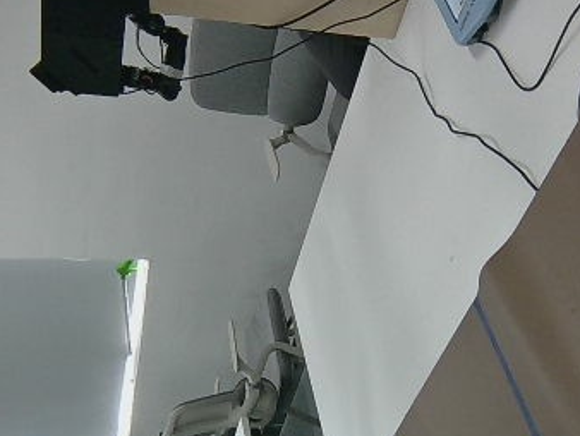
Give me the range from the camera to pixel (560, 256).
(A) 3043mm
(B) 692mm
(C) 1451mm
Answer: B
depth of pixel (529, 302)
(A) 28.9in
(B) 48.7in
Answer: A
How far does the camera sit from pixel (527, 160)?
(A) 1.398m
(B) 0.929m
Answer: B
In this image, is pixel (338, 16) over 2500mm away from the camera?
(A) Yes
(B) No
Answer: B
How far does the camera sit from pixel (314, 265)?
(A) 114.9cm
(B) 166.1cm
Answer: B
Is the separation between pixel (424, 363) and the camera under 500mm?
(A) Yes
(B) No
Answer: B
